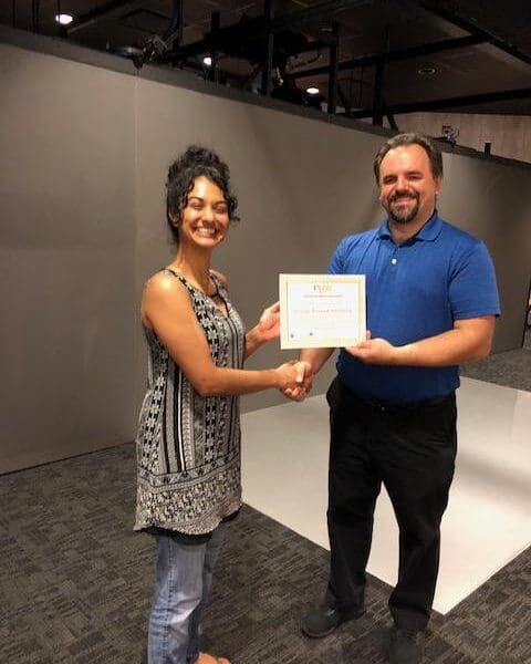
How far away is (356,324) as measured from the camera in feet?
5.05

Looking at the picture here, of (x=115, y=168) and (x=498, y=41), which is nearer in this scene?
(x=115, y=168)

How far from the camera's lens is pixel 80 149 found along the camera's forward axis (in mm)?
2801

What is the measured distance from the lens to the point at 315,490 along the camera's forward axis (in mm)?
2867

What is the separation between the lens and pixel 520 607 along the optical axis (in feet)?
6.62

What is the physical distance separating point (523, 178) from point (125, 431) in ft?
17.6

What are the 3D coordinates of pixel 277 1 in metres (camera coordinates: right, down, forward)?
(0.10, -2.78, 4.61)

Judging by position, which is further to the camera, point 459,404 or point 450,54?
point 450,54

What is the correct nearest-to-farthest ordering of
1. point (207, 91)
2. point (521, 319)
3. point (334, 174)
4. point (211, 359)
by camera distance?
1. point (211, 359)
2. point (207, 91)
3. point (334, 174)
4. point (521, 319)

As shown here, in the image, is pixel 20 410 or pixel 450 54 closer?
pixel 20 410

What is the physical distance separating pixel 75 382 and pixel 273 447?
1.24m

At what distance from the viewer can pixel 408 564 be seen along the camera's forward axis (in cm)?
171

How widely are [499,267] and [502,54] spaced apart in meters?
2.19

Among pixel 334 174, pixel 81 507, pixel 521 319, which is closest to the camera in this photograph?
pixel 81 507

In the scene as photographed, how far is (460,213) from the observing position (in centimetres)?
555

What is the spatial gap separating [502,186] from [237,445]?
18.4 feet

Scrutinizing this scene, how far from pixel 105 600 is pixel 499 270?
562cm

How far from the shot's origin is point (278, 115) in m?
3.62

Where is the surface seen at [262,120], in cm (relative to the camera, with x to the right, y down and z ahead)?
(-2, -137, 354)

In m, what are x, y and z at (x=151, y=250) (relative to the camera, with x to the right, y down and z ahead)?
(-0.66, -0.47, 3.15)

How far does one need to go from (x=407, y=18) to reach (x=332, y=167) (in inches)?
72.6

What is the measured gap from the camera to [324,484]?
295 centimetres

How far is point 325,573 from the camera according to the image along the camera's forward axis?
2166 mm
